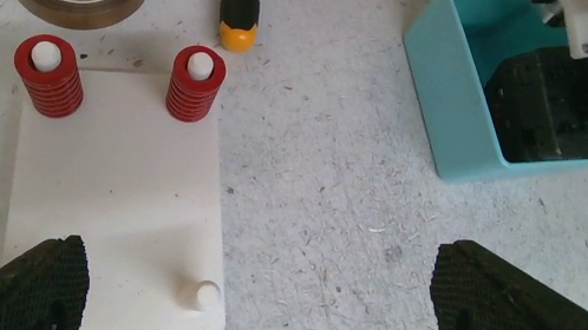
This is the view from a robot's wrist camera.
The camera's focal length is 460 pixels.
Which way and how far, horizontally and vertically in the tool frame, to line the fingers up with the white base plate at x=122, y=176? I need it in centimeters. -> 8.6 centimeters left, 8.5 centimeters down
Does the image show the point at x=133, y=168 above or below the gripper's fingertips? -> above
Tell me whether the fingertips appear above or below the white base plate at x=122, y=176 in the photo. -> below
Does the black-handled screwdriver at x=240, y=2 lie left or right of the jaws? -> left
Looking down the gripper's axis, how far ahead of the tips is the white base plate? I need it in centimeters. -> roughly 15.7 centimeters
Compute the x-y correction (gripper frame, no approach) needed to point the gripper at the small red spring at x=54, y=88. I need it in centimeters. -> 11.2 centimeters left, 2.5 centimeters down
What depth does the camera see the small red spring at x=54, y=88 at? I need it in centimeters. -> roughly 24.2 centimeters
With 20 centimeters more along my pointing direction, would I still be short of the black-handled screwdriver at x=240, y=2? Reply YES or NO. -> YES
